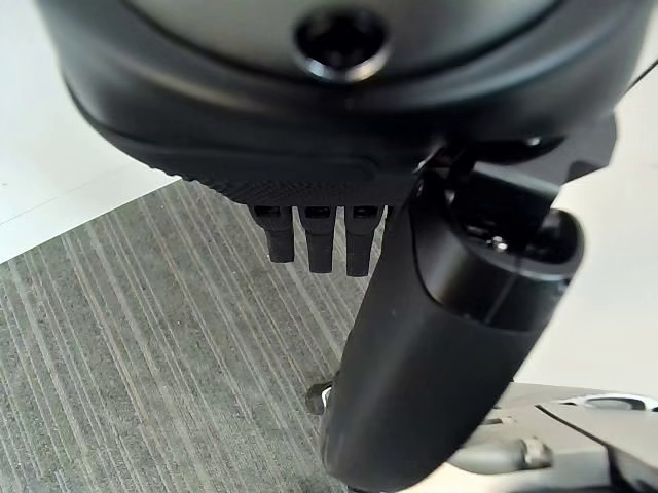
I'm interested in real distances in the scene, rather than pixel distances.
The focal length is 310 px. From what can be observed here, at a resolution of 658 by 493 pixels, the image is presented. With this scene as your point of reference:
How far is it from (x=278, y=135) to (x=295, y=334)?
0.574m

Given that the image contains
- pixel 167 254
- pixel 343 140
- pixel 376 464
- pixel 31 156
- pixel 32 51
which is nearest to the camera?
pixel 343 140

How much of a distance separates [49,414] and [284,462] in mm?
415

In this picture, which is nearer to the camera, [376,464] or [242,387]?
[376,464]

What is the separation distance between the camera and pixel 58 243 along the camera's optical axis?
59.5 cm

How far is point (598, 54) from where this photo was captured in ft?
0.141

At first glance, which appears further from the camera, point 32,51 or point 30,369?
point 30,369

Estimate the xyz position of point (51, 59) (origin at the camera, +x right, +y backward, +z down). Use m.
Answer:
(-0.358, -0.371, -0.249)

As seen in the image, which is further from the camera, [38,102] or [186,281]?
[186,281]

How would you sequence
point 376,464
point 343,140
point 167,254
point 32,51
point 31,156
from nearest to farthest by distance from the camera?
point 343,140 < point 376,464 < point 32,51 < point 31,156 < point 167,254

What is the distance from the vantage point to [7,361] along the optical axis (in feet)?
1.779

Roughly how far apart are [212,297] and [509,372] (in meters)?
0.610

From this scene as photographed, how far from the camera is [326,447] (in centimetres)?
9.9

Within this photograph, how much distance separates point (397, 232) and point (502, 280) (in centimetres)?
2.2

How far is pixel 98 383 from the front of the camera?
1.796 ft

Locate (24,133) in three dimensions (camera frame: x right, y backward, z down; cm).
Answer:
(-45.3, -43.0, -18.2)

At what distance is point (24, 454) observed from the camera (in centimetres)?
51.8

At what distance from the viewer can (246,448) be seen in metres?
0.554

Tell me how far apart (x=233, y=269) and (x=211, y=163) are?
58.6 centimetres

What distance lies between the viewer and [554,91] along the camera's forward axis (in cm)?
4.6

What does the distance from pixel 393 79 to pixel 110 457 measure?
0.725m

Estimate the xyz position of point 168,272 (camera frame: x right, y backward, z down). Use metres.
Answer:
(-0.340, -0.601, 0.023)

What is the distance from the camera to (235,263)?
0.615 meters
